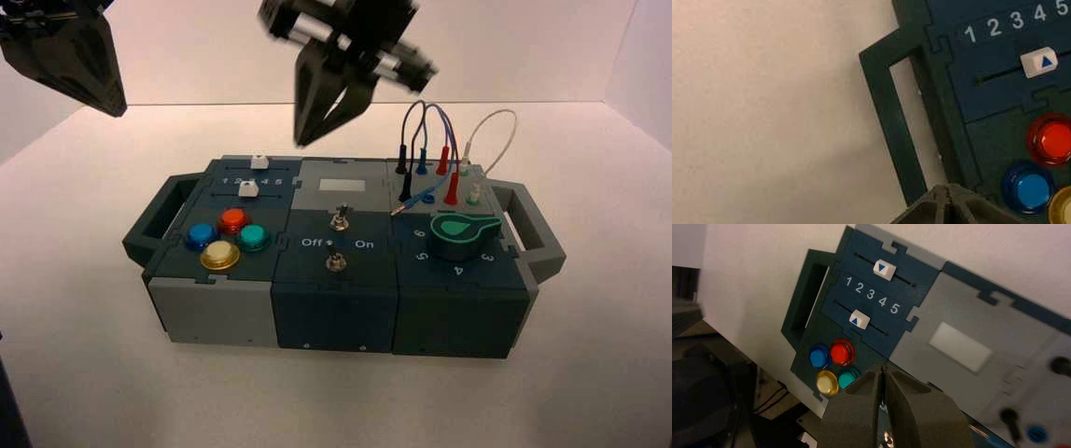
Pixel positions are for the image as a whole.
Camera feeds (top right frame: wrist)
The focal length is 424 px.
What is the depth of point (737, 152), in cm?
32.3
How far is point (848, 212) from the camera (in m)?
0.335
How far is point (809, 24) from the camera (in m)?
0.325
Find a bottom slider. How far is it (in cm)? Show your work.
Pixel: (1040, 62)
Edge pixels: (1022, 68), (1056, 56)
Size in pixels = sqrt((1056 - 1022)**2 + (68 - 56)**2) = 36 px
Actual size ~ 2.0 cm
Distance from the camera = focal length * actual size / size in pixels = 424 * 2.0 / 36 = 23.6 cm
